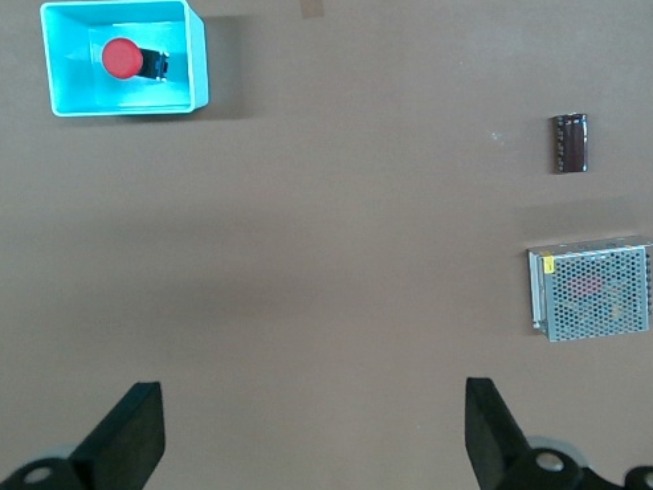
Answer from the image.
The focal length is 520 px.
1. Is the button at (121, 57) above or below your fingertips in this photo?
Above
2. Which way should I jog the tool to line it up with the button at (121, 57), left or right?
Left
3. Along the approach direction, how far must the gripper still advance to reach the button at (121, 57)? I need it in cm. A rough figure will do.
34 cm
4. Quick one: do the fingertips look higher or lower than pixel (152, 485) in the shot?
Higher
